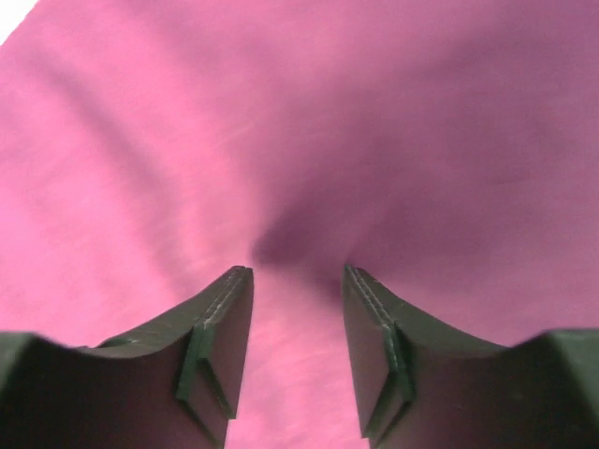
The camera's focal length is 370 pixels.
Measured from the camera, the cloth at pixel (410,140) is 13.0 cm away.
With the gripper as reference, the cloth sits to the right.
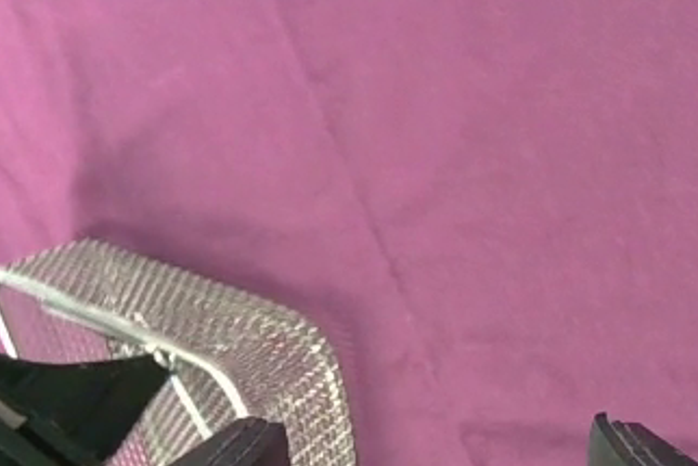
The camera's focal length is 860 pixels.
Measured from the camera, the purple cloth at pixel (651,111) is 26.1 cm away.
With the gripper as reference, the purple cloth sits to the right.
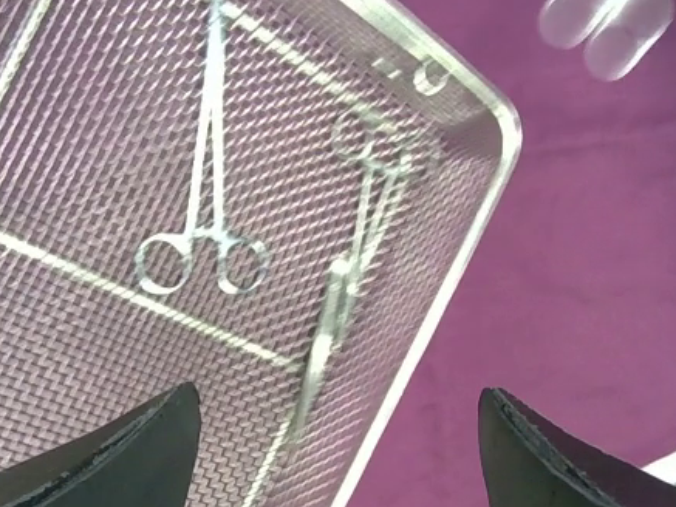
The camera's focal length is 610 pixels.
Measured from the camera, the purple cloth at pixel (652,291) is 51.2 cm away.
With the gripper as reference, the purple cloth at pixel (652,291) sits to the right.
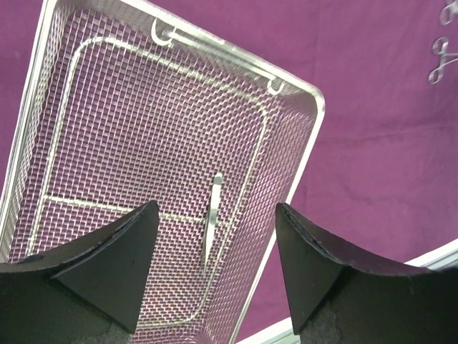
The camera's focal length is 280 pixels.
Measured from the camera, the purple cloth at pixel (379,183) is 48.2 cm away.
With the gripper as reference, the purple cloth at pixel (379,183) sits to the right.
